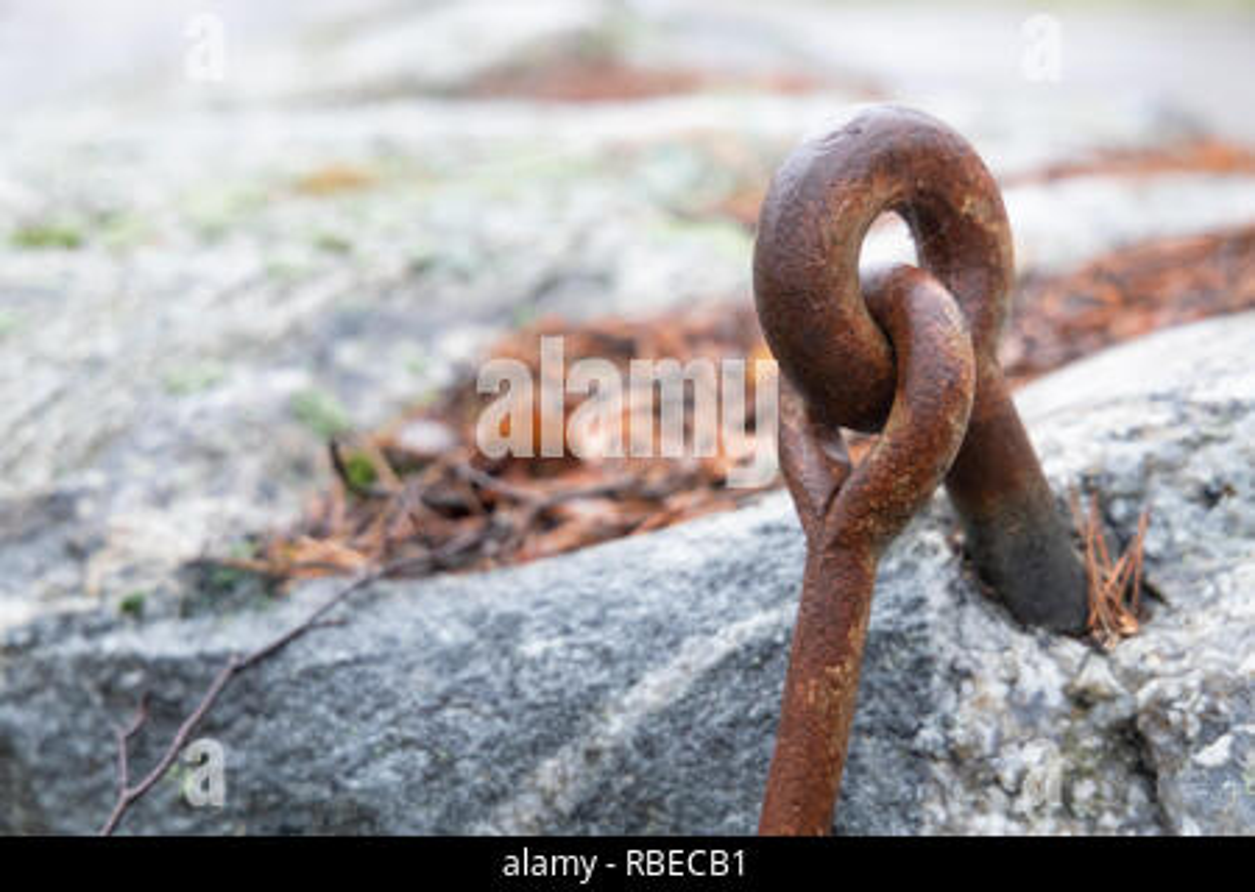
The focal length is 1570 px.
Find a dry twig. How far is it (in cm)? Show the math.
Location: (210, 701)
Edges: (101, 829), (394, 567)
Apparent size = √((394 - 101)² + (829 - 567)²) = 393 px
Real size ≈ 13.0 cm
Distance from the camera = focal length × real size / apparent size = 1570 × 13.0 / 393 = 51.9 cm
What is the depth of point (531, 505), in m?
0.62
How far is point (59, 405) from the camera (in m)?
0.67
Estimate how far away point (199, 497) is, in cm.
63.8
